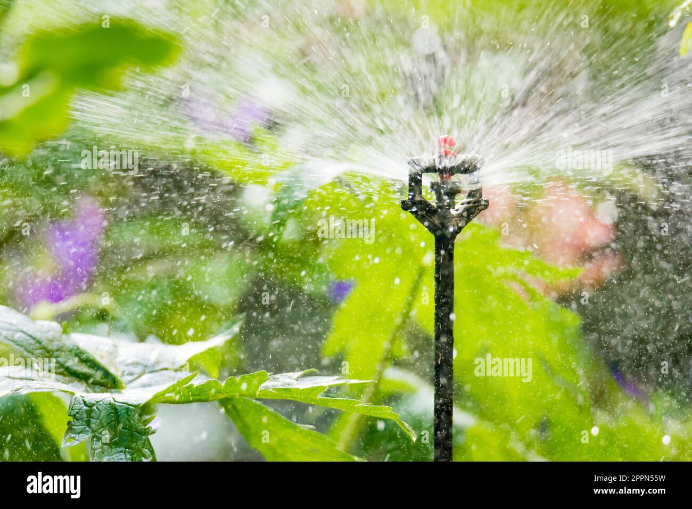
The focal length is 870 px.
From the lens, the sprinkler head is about 0.324 m away.
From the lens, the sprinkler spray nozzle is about 0.306 m away.
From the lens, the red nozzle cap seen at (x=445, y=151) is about 0.326 m away.
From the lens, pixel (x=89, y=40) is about 0.175 m away.
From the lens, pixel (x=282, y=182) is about 0.487 m away.
